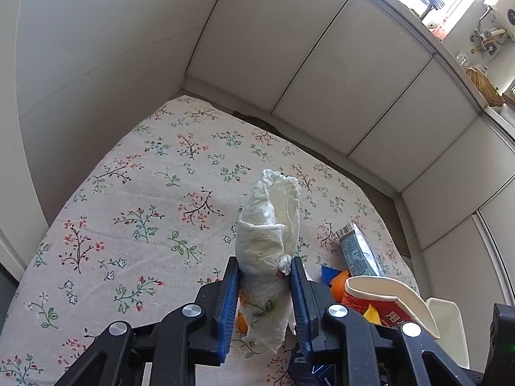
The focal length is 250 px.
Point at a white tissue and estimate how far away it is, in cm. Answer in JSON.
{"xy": [267, 234], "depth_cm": 10.6}
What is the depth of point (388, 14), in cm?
58.7
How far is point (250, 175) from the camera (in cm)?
36.2
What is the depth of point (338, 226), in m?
0.398
